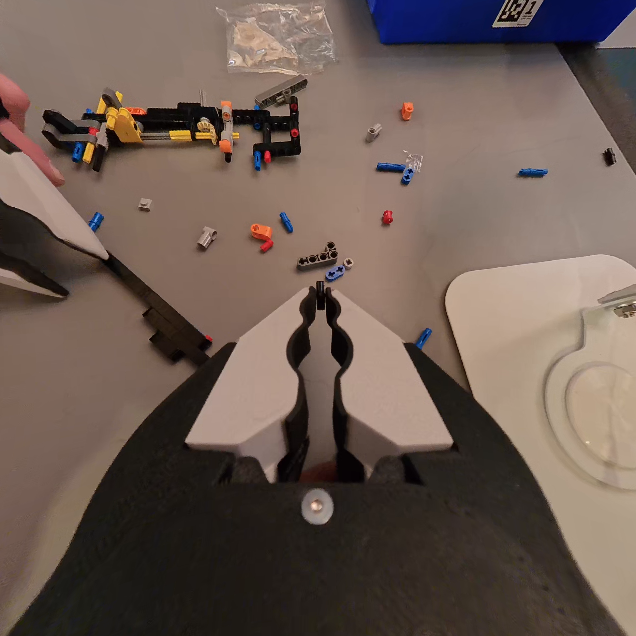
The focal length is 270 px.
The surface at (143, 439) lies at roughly 0.065 m from the camera.
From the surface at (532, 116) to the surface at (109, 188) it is 0.391 m.
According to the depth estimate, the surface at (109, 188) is 0.216 m from the camera.
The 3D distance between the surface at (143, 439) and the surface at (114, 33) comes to 0.396 m.
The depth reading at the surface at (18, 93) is 0.165 m.
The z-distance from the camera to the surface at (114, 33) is 0.266 m.
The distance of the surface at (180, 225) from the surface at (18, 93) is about 0.107 m.
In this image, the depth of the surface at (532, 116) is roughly 0.268 m.
